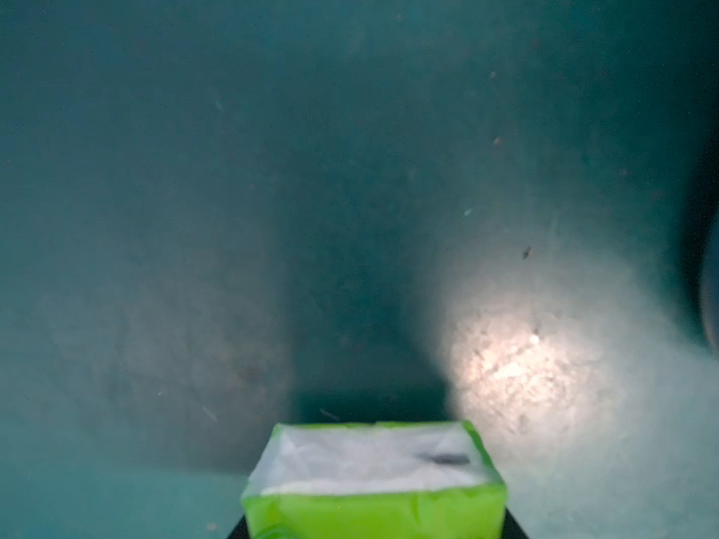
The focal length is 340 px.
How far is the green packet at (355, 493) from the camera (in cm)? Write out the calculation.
Physical span ≈ 5.0 cm
Opposite edges: (242, 493), (506, 493)
Apparent span = 506 - 242 = 264 px
Distance from the camera = focal length * physical span / apparent span = 340 * 5.0 / 264 = 6.4 cm
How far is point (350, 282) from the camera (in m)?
0.079
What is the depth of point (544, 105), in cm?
6.7
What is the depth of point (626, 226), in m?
0.076
